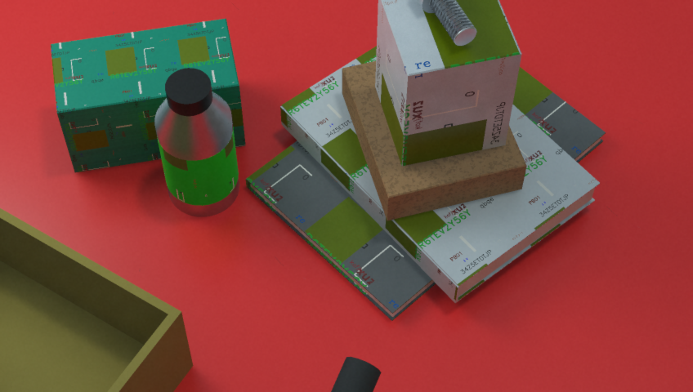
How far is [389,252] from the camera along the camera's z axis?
2.926 feet

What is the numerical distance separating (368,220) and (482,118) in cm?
11.8

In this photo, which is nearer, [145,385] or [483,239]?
[145,385]

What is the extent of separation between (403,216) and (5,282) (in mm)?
278

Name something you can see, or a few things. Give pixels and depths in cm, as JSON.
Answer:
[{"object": "bolt", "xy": [451, 20], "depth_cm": 78.9}]

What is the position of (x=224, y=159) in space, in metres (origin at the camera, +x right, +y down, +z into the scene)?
(-0.083, -0.025, 0.878)

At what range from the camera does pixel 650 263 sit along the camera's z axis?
90.1cm

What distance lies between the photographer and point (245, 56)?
1004 mm

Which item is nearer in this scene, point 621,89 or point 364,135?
point 364,135

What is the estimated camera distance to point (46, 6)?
1032 mm

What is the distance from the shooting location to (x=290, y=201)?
36.03 inches

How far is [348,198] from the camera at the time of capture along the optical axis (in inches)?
36.08

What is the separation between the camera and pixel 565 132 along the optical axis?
3.116ft

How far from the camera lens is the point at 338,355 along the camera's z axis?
33.87 inches

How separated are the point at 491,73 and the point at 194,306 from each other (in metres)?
0.258

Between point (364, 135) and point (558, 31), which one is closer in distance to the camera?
point (364, 135)

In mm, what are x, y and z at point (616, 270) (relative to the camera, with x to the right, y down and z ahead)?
(188, 52, 898)

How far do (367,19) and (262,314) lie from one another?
0.907 ft
